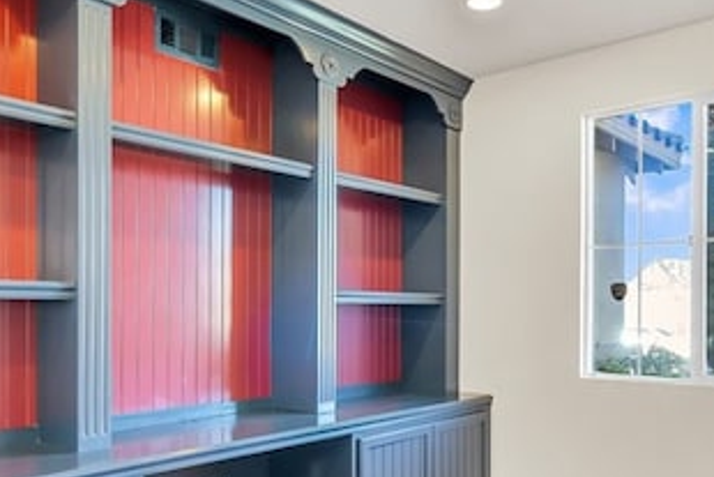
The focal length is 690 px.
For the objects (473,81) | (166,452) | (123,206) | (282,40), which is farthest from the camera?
(473,81)

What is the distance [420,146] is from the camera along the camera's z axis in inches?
177

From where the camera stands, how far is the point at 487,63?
13.6 feet

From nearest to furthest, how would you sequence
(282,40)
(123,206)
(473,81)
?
(123,206)
(282,40)
(473,81)

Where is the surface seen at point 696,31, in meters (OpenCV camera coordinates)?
(1.71, -1.02, 3.53)

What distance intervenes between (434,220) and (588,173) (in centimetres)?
97

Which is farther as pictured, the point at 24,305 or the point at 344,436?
the point at 344,436

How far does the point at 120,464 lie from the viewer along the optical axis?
2.36m

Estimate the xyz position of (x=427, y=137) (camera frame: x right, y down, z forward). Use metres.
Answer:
(0.45, -0.63, 4.47)

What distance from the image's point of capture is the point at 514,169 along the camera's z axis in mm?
4166

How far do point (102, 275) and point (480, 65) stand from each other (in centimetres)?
258

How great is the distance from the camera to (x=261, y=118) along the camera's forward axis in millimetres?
3715

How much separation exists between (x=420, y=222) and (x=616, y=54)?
147 centimetres

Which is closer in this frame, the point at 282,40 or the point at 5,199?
the point at 5,199

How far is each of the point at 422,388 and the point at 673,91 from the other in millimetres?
2213

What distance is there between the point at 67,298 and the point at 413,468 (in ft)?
6.43

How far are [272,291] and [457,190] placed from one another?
1.43 meters

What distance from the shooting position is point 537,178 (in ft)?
13.3

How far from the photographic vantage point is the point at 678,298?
355 cm

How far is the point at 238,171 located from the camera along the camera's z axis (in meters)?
3.57

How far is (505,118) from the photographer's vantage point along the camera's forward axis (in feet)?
13.9

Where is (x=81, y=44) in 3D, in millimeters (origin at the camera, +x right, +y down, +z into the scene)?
(-1000, -690, 2644)

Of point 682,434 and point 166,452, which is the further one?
point 682,434
